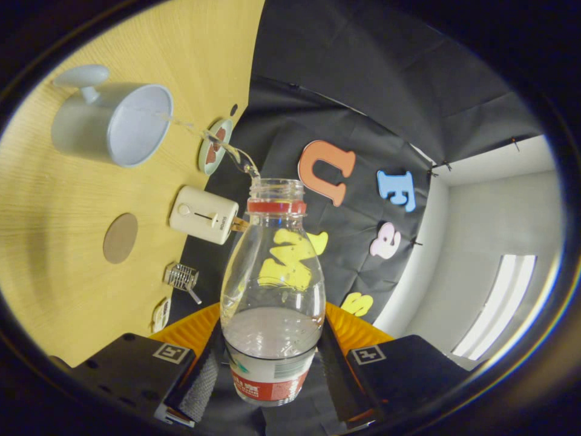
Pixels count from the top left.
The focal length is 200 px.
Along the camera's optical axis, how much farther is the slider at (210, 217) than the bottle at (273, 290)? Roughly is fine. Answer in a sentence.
Along the optical axis, the slider at (210, 217) is offset behind the bottle at (273, 290) by 338 mm.
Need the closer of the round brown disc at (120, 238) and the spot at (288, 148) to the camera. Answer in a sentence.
Of the round brown disc at (120, 238) and the spot at (288, 148), the shallower in depth is the round brown disc at (120, 238).
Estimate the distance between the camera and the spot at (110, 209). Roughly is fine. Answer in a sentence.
The distance from the camera to the spot at (110, 209) is 193 mm.
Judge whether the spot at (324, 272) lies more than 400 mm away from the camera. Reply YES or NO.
YES
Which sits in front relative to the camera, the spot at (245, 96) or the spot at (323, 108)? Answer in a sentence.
Comparing how far the spot at (245, 96) and the spot at (323, 108) are from the camera, the nearer is the spot at (245, 96).
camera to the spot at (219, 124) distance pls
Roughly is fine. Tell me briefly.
The spot at (219, 124) is at a depth of 469 mm.
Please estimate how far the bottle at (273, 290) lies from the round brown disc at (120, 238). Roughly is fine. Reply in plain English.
Straight-line distance, the bottle at (273, 290) to the round brown disc at (120, 238): 302 mm.
